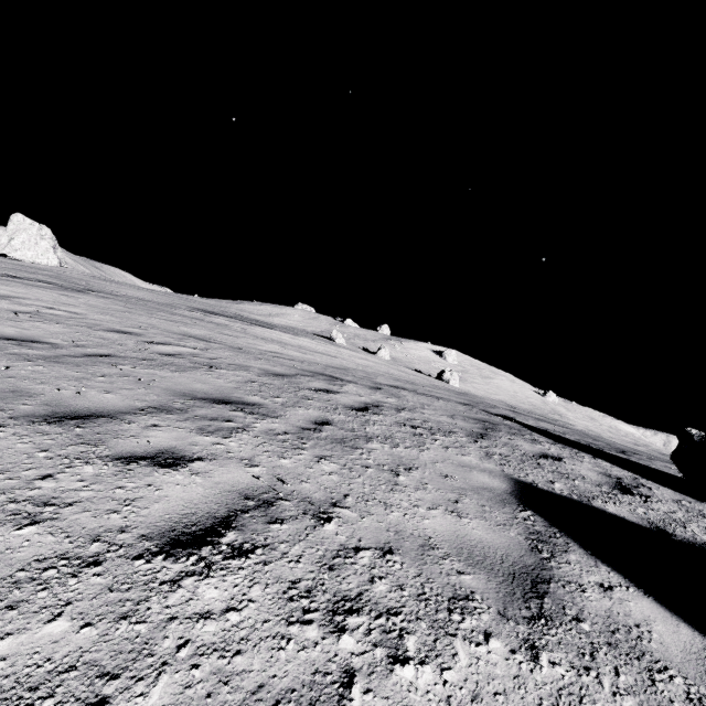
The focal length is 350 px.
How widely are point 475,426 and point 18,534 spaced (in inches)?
262

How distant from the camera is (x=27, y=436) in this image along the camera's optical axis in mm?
2850

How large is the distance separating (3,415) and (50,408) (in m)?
0.36

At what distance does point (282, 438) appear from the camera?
13.3ft

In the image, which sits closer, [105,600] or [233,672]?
[233,672]

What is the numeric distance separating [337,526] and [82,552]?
5.01 ft

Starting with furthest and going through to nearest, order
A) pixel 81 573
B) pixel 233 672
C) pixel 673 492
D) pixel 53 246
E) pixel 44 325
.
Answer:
pixel 53 246 > pixel 44 325 > pixel 673 492 > pixel 81 573 > pixel 233 672

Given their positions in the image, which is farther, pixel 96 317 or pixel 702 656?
pixel 96 317

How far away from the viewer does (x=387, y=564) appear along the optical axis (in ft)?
7.59

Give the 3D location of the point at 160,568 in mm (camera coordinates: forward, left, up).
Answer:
(1909, 1041, -1166)

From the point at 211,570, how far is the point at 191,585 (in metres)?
0.11

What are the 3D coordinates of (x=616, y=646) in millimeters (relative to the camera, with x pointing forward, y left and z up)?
(2057, -1533, -1713)

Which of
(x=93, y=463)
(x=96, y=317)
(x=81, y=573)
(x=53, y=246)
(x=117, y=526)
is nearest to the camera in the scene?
(x=81, y=573)

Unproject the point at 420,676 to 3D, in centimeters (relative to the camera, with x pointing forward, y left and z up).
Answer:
(164, -31, -150)

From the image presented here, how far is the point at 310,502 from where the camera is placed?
2.84 m

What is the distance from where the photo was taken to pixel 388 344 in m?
73.9

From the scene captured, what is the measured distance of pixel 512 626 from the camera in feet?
6.66

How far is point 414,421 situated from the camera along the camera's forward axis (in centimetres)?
621

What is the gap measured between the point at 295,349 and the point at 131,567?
12154mm

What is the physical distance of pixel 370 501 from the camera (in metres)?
3.08

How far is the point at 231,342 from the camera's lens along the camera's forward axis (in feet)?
36.3

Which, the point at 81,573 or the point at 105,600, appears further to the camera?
the point at 81,573

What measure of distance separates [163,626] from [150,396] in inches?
131
